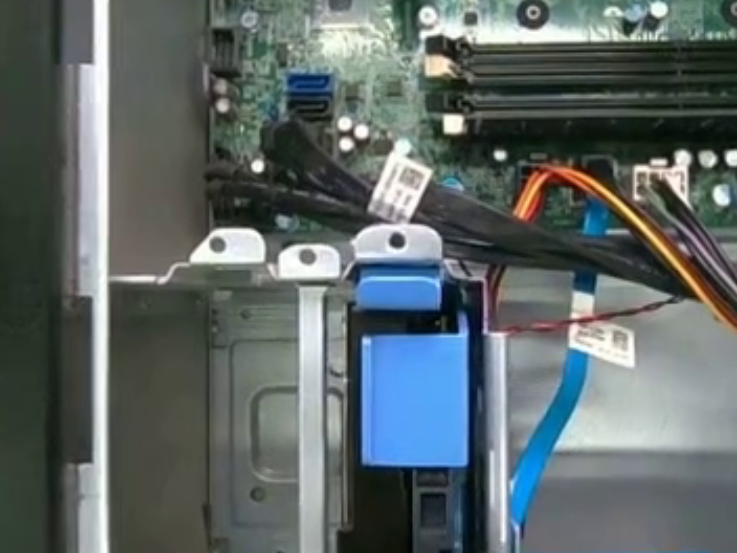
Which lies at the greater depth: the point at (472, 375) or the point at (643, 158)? point at (643, 158)
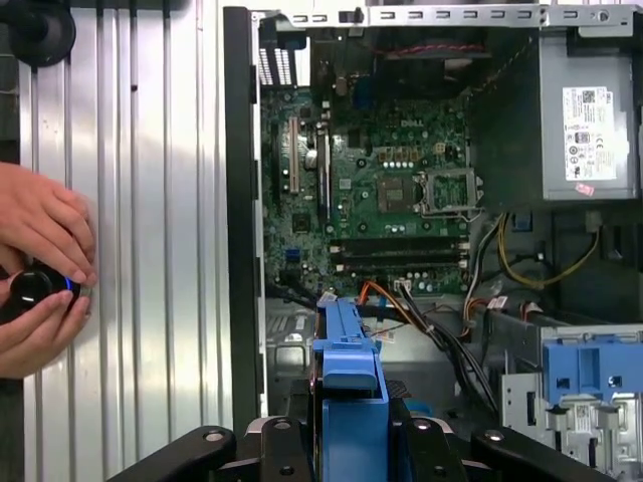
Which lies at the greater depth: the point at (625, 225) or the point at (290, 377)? point at (290, 377)
